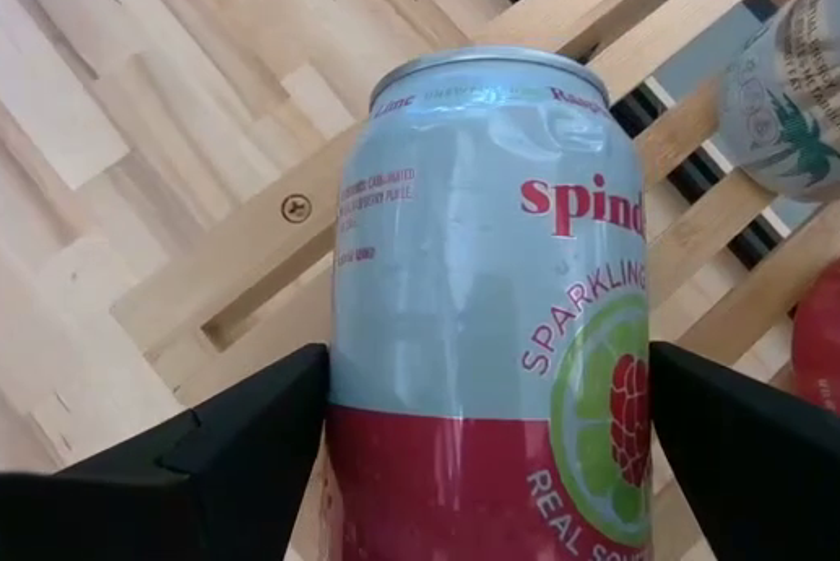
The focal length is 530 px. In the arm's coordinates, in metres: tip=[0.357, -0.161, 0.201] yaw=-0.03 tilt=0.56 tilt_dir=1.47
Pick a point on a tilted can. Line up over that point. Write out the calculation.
Tilted can: at (496, 303)
Going straight down, the gripper lands at: (491, 359)
Error right in the image ≈ -0.002 m
Error up in the image ≈ 0.008 m
Image right, in the arm's axes = (cos(yaw), sin(yaw)) = (cos(-0.03), sin(-0.03)) = (1.000, -0.030)
Image up, in the arm's axes = (-sin(yaw), cos(yaw)) = (0.030, 1.000)
Move = error right · image right + error up · image up = -0.002 · (1.000, -0.030) + 0.008 · (0.030, 1.000) = (-0.002, 0.008) m
Goal = tip + move = (0.357, -0.161) + (-0.002, 0.008) = (0.355, -0.153) m
Length of the move = √((-0.002)² + 0.008²) = 0.008 m
Lined up before moving (within 0.02 m)? 0.008 < 0.02, so yes
